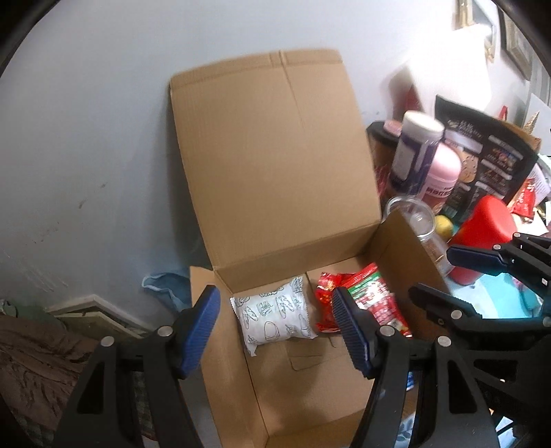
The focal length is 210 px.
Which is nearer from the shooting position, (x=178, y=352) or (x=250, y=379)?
(x=178, y=352)

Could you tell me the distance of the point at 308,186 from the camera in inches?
9.30

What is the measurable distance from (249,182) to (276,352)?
0.22m

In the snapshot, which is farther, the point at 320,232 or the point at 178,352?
the point at 320,232

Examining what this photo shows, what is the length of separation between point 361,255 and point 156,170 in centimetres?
35.1

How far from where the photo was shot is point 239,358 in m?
0.23

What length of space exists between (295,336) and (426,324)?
17.0 cm

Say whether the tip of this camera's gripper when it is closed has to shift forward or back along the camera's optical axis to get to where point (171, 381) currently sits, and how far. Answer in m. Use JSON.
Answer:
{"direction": "back", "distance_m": 0.082}

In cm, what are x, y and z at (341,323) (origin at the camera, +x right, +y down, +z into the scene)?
(3.3, 4.5, 9.5)

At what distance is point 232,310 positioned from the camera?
0.904ft

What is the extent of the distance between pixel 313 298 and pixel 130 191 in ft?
1.09

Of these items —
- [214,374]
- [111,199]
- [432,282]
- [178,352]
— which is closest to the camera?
[178,352]

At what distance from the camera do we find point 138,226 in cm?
33.4

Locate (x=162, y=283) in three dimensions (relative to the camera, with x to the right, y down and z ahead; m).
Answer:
(-0.261, 0.117, 0.431)

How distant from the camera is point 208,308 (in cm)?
10.0

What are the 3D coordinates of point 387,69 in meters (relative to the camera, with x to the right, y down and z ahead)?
(0.185, -0.268, 0.232)

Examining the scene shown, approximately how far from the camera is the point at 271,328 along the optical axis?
0.24 meters

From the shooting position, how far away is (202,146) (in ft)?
0.69

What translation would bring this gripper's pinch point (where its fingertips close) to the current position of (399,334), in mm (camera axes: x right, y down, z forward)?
(51, 7, -62)

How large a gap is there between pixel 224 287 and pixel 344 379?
0.21 m

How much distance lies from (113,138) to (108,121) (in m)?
0.03

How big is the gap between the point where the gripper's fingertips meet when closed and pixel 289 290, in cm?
14.8

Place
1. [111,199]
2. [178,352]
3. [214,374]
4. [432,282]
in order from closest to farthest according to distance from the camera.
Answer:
[178,352], [214,374], [432,282], [111,199]

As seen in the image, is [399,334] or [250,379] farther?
[250,379]

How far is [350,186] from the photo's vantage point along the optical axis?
243mm

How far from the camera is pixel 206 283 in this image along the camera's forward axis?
22.1 cm

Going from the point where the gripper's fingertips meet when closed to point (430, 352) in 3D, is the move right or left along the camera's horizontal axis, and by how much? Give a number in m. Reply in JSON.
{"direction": "right", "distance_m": 0.063}
